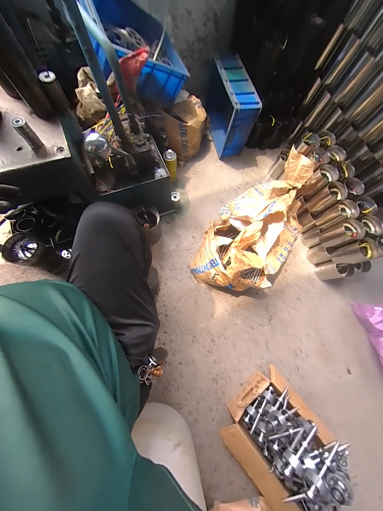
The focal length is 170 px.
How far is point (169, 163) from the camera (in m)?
0.893
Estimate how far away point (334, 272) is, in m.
0.819
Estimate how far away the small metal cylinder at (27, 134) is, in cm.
45.3
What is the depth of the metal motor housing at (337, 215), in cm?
80.5
